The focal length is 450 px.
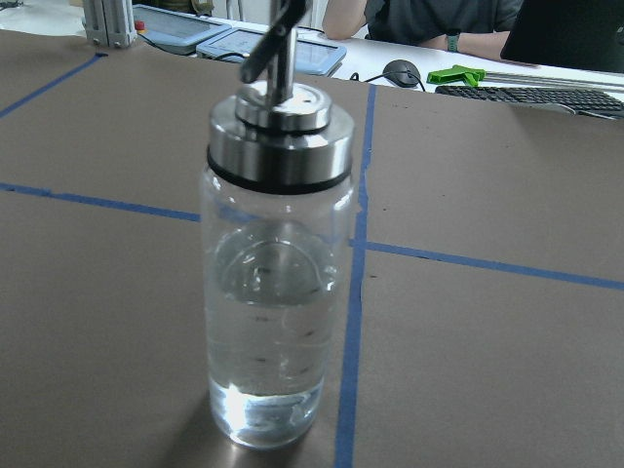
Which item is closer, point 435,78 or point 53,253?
point 53,253

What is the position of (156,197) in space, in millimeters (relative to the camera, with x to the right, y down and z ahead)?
(-137, -31, 394)

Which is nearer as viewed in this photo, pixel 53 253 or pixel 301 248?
pixel 301 248

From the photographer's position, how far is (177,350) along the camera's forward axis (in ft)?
0.888

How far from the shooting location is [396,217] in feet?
1.348

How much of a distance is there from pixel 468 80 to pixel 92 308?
99.9 centimetres

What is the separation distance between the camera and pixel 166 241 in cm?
34.9

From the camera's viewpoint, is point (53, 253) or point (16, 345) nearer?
point (16, 345)

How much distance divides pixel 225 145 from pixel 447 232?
0.295 m

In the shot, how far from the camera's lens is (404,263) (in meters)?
0.360

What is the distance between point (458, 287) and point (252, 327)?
0.701 feet

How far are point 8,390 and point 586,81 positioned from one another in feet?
4.297

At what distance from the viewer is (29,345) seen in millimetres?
262

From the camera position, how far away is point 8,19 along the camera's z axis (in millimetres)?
1093

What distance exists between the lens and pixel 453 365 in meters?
0.285

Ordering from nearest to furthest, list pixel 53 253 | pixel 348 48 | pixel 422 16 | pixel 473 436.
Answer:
pixel 473 436 → pixel 53 253 → pixel 348 48 → pixel 422 16

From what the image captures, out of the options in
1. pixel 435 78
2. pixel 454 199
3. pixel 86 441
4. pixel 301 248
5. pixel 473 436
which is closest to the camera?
pixel 301 248

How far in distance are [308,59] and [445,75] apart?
32.2 cm

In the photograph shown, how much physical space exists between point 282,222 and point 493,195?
0.365 m

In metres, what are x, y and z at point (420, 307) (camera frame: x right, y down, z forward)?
(0.077, 0.054, 0.322)

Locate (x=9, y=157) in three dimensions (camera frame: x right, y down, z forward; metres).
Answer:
(-0.283, -0.070, 0.419)

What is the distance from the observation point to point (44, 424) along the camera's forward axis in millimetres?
226

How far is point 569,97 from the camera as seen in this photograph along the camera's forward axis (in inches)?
39.44
